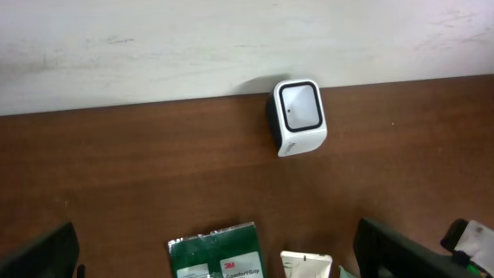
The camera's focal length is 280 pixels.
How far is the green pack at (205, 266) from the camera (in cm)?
43.7
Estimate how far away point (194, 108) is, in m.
0.561
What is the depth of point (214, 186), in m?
0.504
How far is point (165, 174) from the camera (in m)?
0.502
